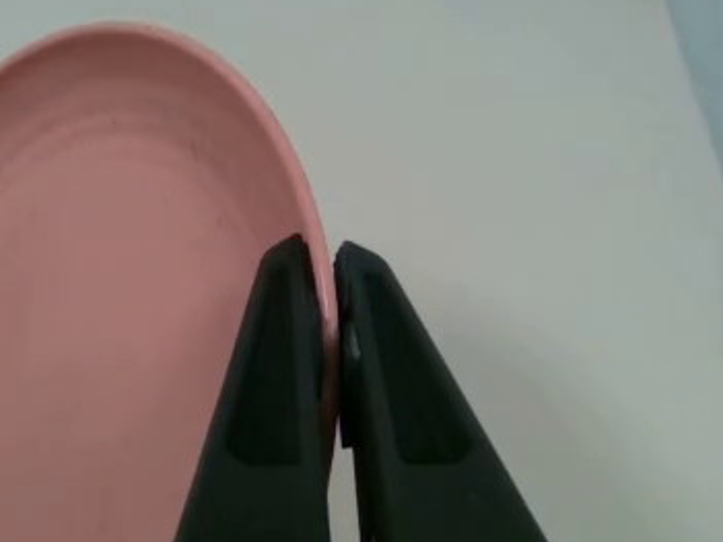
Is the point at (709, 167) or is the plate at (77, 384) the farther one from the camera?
point at (709, 167)

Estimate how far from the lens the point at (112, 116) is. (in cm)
15.9

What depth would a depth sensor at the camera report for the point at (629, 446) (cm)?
25.6

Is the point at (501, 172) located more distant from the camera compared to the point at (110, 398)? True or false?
true

